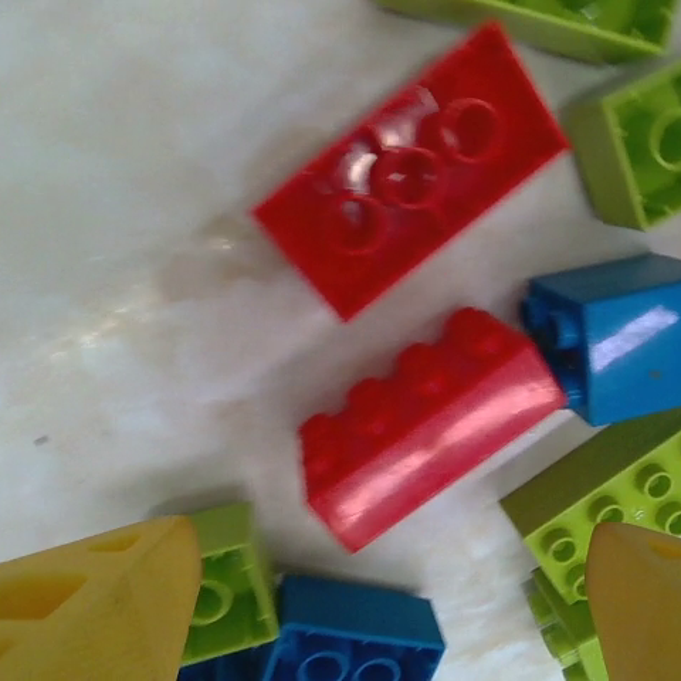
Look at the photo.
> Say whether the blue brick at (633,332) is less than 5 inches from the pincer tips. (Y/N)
Y
